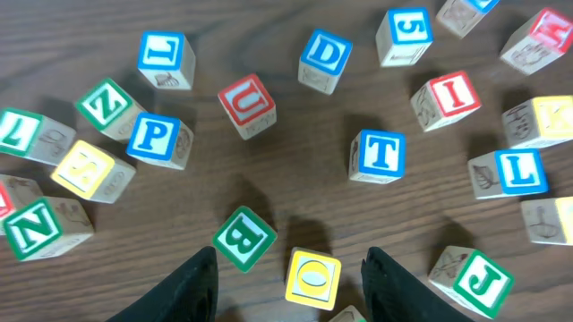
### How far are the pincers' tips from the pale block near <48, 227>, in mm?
167

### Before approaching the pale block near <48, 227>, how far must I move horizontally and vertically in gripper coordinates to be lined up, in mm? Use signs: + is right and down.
[-146, 42]

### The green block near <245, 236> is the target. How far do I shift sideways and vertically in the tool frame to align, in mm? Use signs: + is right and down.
[-25, 47]

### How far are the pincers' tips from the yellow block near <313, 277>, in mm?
87

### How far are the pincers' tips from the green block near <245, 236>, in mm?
87

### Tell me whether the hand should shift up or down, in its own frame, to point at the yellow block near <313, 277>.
down

